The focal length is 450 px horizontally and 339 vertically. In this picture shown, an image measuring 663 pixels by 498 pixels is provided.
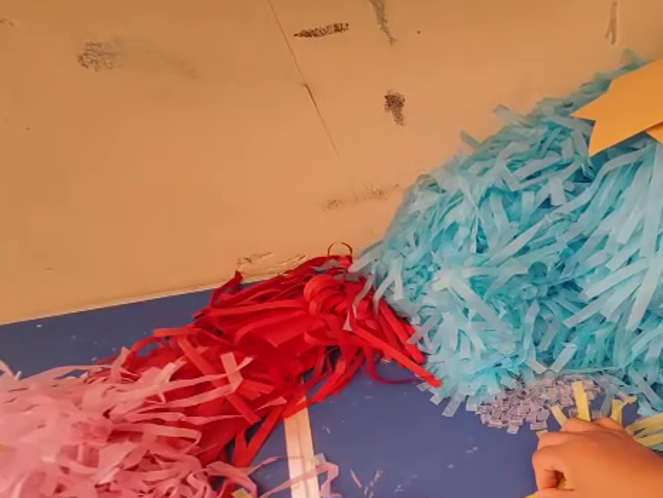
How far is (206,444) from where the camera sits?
42.7cm

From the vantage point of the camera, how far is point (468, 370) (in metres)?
0.404

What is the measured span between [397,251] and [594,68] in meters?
0.302

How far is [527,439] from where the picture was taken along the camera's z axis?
13.29 inches

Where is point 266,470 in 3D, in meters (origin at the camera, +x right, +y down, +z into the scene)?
(-0.062, 0.252, 0.402)

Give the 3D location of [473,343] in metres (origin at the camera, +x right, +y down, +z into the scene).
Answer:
(0.119, 0.109, 0.391)

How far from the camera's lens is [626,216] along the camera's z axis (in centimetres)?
28.1

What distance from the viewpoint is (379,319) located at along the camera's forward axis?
1.557ft

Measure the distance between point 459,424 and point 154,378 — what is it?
264 mm

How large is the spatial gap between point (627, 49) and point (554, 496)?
532mm

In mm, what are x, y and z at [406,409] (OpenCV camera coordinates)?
(59, 196, 404)

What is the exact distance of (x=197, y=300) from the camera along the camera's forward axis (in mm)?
647

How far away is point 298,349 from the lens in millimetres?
481

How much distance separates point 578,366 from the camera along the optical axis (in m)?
0.356

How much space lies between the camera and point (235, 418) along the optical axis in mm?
426
